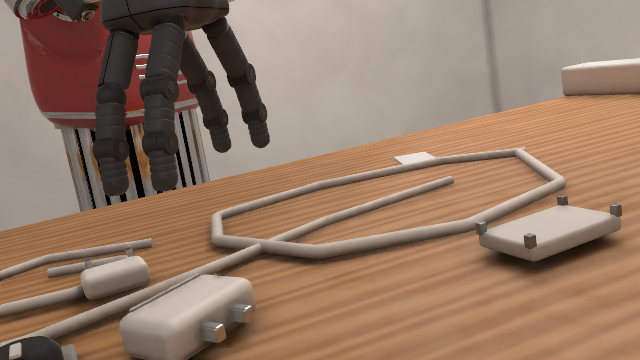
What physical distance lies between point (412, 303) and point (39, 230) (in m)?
0.602

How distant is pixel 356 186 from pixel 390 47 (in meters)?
2.237

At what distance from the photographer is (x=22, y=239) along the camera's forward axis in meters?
0.770

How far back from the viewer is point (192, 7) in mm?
403

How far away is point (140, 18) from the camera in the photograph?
39.4cm

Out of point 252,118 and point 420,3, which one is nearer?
point 252,118

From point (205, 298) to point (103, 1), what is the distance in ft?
0.666

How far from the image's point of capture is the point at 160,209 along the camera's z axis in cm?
81.2

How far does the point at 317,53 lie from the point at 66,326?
2397mm

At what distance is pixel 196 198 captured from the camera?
0.846 meters

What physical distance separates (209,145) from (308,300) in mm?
2192

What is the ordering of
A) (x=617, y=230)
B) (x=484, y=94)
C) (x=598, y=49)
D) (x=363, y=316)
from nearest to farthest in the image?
(x=363, y=316) < (x=617, y=230) < (x=598, y=49) < (x=484, y=94)

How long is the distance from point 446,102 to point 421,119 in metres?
0.170

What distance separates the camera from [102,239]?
0.697 m

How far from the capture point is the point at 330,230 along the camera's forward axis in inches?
22.80

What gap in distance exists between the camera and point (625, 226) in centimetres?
45.8

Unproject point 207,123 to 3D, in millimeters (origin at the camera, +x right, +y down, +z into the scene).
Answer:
(-95, -48, 516)

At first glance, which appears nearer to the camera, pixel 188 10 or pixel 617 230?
pixel 188 10

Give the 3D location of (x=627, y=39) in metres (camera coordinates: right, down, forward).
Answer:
(1.221, -0.558, 2.429)

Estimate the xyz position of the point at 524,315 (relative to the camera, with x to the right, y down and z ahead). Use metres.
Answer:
(0.115, 0.076, 0.345)

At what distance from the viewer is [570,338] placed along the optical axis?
31.2 centimetres

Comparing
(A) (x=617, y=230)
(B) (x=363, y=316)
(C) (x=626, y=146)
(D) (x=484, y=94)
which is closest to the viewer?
(B) (x=363, y=316)

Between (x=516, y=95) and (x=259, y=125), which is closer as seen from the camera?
(x=259, y=125)
